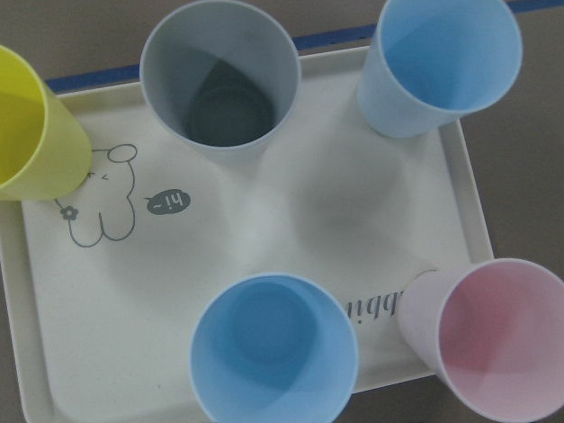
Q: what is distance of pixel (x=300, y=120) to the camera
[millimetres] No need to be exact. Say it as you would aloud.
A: Two hundred eighty-five millimetres.
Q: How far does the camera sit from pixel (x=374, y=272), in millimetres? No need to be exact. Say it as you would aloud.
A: Two hundred eighty millimetres.
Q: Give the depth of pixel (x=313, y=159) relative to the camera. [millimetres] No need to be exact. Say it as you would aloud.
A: Two hundred eighty-four millimetres.
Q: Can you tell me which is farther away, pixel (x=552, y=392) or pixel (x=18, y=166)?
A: Pixel (x=18, y=166).
